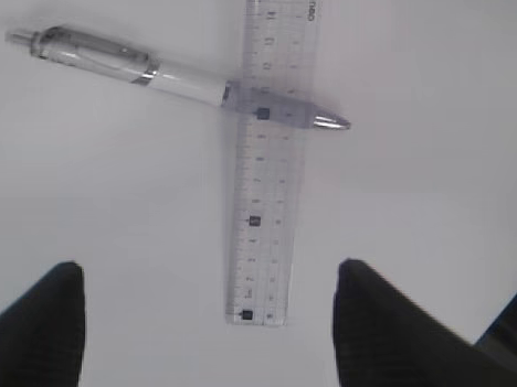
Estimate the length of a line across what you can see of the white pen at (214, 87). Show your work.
Real size ~ 14.9 cm
Endpoints: (12, 30), (349, 125)
Apparent size = sqrt((349 - 12)**2 + (125 - 30)**2) = 350 px
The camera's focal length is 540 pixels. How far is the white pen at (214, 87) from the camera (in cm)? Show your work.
Distance from the camera = focal length * real size / apparent size = 540 * 14.9 / 350 = 23.0 cm
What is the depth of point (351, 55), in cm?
22.9
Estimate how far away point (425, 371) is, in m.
0.077
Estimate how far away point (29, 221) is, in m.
0.254
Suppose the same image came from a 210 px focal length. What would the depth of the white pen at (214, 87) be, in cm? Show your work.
Distance from the camera = focal length * real size / apparent size = 210 * 14.9 / 350 = 8.9 cm
